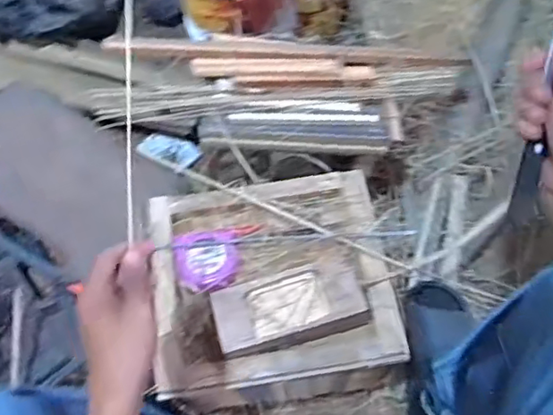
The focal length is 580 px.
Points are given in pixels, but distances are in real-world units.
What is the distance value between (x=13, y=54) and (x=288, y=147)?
63.2 cm

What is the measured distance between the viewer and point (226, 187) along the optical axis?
2.400ft

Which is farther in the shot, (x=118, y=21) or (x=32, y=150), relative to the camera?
(x=118, y=21)

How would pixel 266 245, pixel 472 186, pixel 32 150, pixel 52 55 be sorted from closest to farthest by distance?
pixel 266 245, pixel 32 150, pixel 472 186, pixel 52 55

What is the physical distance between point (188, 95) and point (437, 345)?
50.0 centimetres

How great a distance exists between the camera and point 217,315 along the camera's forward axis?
661mm

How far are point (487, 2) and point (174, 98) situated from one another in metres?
0.660

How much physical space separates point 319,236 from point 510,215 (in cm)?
37.0

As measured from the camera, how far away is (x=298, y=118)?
0.783 m

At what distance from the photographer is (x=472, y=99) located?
0.989m

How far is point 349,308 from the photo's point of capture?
2.169 ft

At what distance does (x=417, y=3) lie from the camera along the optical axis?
1168 millimetres

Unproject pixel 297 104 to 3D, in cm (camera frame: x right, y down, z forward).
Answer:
(2.9, -14.1, 79.0)

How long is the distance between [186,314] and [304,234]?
0.579ft

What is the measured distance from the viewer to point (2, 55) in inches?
42.67

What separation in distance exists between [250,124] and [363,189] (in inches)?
6.84

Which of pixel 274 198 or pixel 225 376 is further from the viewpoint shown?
pixel 274 198

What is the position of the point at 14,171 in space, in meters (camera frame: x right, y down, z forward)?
(-0.385, -0.053, 0.850)

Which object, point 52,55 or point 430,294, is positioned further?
point 52,55

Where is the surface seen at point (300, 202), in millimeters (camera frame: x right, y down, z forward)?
(30, -6, 734)

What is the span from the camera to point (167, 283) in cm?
70.5

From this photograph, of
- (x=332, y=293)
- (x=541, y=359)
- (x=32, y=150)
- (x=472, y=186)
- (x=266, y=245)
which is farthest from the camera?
(x=472, y=186)

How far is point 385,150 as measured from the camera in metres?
0.780
